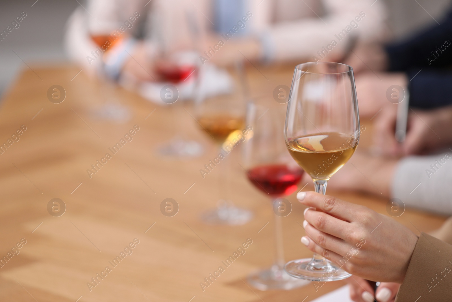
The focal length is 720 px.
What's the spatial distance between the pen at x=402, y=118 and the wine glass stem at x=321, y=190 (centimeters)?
About 47.8 cm.

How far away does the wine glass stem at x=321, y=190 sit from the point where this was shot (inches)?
About 27.0 in.

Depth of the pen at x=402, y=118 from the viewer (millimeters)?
About 1119 mm.

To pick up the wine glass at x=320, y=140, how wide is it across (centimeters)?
About 6.6 cm.

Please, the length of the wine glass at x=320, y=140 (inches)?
About 7.8 in.

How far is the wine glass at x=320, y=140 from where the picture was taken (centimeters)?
About 66.2 cm.

